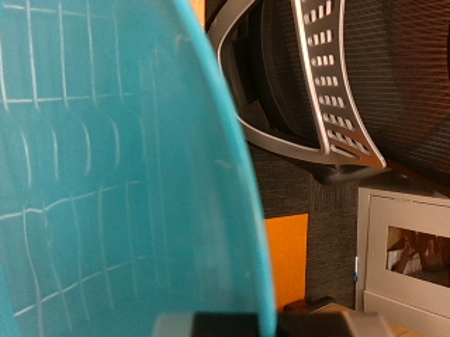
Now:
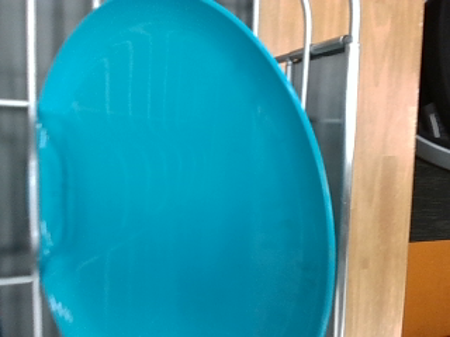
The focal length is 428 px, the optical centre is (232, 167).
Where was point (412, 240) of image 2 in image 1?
[266, 217]
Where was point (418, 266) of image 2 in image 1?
[272, 239]
